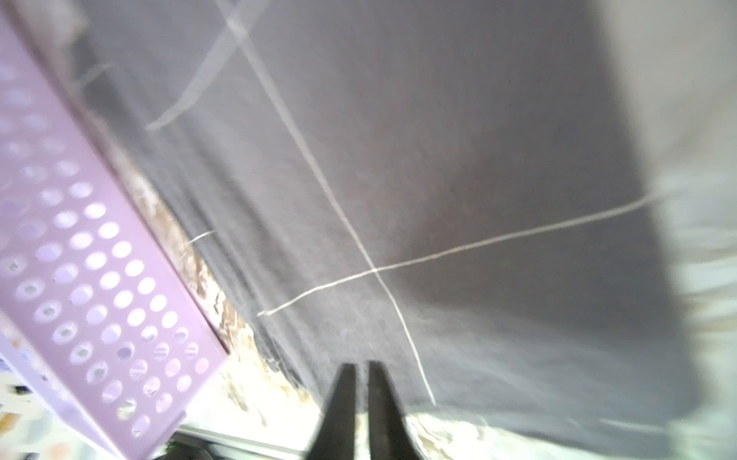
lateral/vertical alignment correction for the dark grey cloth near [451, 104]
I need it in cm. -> Right by 2.5 cm / up by 8.5 cm
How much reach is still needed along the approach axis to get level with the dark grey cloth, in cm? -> 1.9 cm
